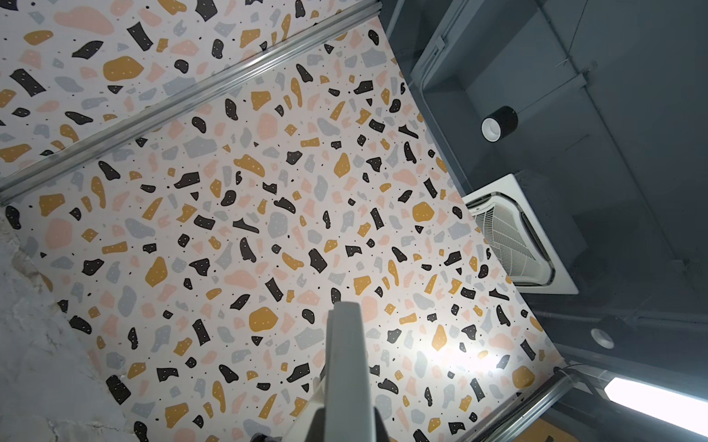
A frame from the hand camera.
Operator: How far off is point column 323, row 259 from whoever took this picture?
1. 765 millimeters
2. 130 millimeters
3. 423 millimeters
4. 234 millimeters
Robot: 1
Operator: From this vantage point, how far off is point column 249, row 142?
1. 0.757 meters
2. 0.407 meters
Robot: 1
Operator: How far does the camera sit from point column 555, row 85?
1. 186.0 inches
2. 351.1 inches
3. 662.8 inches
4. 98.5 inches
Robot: 4
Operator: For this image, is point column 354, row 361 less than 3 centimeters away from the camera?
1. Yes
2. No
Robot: 2
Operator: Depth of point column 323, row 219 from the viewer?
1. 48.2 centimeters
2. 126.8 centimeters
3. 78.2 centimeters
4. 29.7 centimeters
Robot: 3
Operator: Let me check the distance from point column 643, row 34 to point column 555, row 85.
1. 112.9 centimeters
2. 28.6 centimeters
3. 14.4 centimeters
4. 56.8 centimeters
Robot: 4
